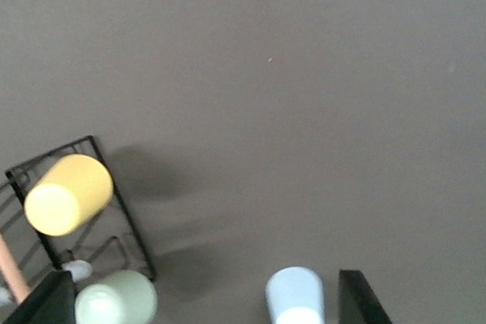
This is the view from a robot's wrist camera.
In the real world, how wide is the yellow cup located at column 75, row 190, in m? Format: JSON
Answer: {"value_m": 0.07}
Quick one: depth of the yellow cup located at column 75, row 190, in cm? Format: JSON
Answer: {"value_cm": 47}
